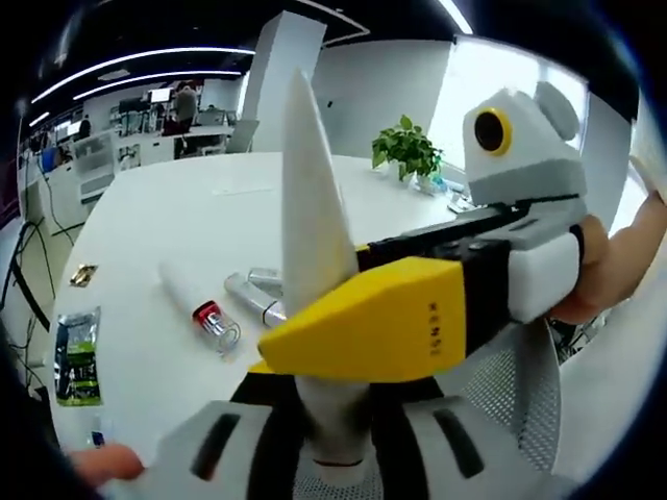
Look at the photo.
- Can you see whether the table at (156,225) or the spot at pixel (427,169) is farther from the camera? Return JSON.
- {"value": "spot at pixel (427,169)"}
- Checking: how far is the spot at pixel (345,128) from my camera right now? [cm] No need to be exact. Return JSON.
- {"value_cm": 286}
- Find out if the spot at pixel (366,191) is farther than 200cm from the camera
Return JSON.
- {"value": false}
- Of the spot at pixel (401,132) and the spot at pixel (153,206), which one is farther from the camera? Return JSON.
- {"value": "spot at pixel (401,132)"}
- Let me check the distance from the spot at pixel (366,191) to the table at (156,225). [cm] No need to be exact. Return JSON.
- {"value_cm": 74}
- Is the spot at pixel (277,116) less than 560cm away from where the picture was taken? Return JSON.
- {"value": true}
